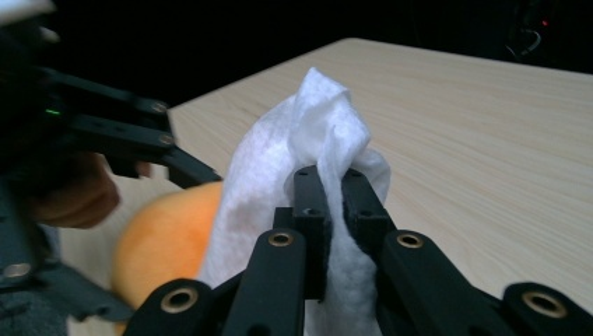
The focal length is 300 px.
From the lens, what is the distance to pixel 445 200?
0.254 m

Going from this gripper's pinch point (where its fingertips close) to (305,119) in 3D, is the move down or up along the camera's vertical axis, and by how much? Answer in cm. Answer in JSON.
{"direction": "up", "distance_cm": 2.6}

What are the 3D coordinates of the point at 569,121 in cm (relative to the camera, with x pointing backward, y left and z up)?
(-31.2, -28.5, 5.0)

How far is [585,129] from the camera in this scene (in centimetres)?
29.8

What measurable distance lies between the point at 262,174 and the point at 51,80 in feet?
0.425

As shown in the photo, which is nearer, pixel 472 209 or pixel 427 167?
pixel 472 209

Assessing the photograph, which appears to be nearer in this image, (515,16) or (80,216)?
(80,216)

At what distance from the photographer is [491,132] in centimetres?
31.9

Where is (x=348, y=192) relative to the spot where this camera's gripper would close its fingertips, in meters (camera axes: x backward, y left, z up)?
(0.026, -0.006, 0.002)

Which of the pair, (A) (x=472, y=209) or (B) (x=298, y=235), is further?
(A) (x=472, y=209)

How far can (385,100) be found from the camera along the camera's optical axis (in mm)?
414

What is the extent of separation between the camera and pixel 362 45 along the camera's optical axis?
611mm

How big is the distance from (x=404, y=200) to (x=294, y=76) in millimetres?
348

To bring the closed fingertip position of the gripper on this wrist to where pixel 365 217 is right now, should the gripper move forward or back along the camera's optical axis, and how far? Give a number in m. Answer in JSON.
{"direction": "back", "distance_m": 0.037}

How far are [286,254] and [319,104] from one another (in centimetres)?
6.4

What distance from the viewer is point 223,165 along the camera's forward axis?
1.145 ft

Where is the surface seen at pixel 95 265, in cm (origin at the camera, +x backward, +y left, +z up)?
(-26.1, 17.3, -8.4)

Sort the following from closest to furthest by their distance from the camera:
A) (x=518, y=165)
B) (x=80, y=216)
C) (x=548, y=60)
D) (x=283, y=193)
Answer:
(x=283, y=193), (x=80, y=216), (x=518, y=165), (x=548, y=60)

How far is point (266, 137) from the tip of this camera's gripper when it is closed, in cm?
2.9

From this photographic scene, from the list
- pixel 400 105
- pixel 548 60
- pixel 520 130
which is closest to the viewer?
pixel 520 130

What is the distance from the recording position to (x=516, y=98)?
0.364m

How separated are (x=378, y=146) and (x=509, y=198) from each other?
0.130 m

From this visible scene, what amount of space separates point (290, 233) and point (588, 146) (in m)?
0.343

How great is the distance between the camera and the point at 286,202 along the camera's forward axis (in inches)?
4.00

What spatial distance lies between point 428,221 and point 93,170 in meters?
0.236

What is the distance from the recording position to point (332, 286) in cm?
7.6

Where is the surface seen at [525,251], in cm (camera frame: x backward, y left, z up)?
(-20.7, -15.8, -5.7)
